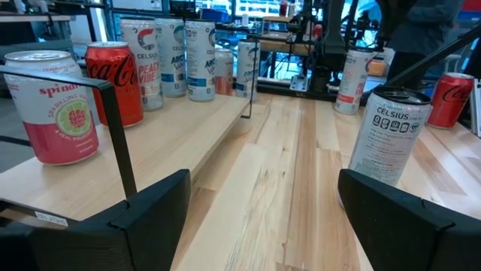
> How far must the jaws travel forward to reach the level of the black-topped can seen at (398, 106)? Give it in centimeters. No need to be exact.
14 centimeters
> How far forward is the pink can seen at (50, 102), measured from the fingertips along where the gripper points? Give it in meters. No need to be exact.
0.14 meters
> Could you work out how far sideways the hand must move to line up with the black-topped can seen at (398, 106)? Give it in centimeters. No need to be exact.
right 14 centimeters
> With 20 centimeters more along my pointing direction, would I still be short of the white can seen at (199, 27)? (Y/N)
Y
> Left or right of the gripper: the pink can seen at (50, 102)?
left
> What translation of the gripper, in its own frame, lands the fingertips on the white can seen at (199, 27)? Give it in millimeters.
left 87 millimeters; up 93 millimeters; forward 371 millimeters
